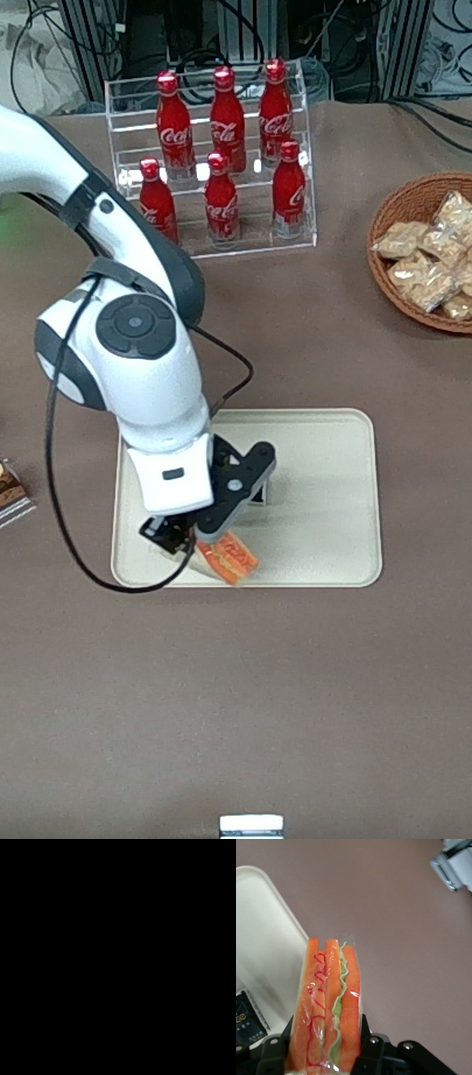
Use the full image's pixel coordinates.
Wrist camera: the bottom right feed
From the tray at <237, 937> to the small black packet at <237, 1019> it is 5 inches.
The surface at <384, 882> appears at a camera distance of 14 inches.
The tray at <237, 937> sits 11 inches from the camera.
